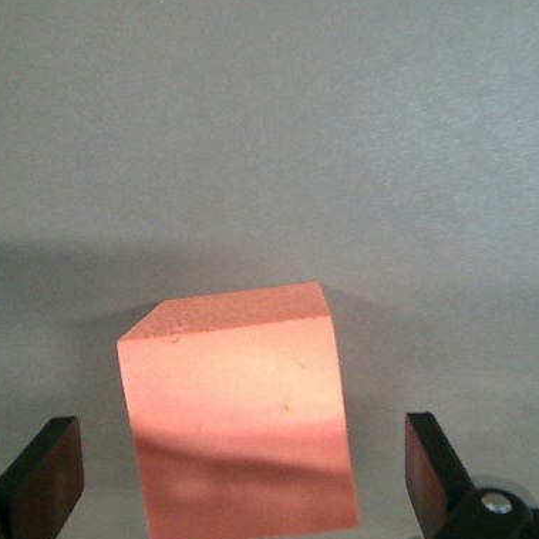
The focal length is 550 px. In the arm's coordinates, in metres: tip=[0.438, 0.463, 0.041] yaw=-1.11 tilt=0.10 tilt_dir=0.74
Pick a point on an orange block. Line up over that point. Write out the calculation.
Orange block: at (232, 386)
Going straight down, the gripper lands at: (245, 421)
Error right in the image ≈ -0.002 m
Error up in the image ≈ 0.016 m
Image right, in the arm's axes = (cos(yaw), sin(yaw)) = (cos(-1.11), sin(-1.11)) = (0.445, -0.896)
Image up, in the arm's axes = (-sin(yaw), cos(yaw)) = (0.896, 0.445)
Move = error right * image right + error up * image up = -0.002 * (0.445, -0.896) + 0.016 * (0.896, 0.445) = (0.013, 0.009) m
New position = tip + move = (0.438, 0.463) + (0.013, 0.009) = (0.451, 0.472) m
Length of the move = sqrt(0.013^2 + 0.009^2) = 0.016 m
Already lined up (within 0.02 m)? 0.016 < 0.02, so yes
